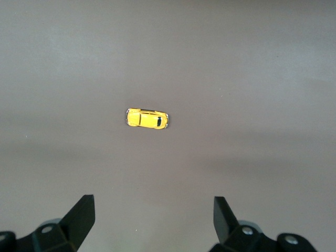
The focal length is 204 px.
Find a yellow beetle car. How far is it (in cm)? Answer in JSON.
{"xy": [147, 118], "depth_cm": 52.1}
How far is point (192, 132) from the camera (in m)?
0.559
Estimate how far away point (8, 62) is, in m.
0.528
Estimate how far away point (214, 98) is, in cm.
53.9
